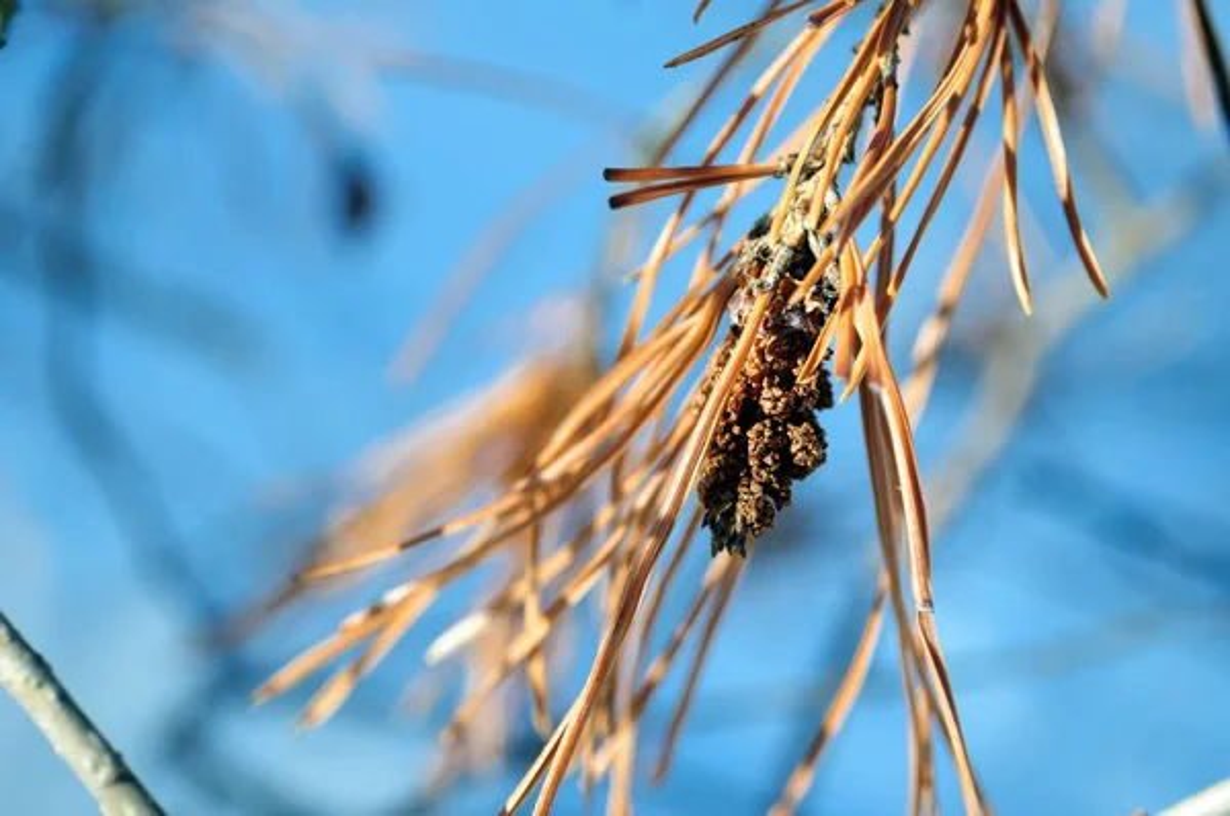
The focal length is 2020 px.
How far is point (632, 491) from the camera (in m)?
0.207
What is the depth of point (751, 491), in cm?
17.7
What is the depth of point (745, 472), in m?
0.179
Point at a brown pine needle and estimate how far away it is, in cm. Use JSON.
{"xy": [1013, 185], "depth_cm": 19.2}
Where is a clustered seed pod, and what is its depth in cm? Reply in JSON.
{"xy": [765, 421], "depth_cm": 17.9}
